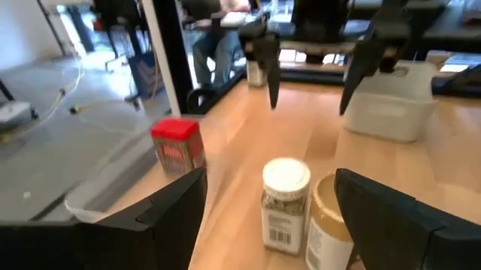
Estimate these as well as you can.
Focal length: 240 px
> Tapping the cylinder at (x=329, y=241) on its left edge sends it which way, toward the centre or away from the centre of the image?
away from the centre
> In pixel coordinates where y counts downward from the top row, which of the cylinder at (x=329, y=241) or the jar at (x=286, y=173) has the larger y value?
the cylinder
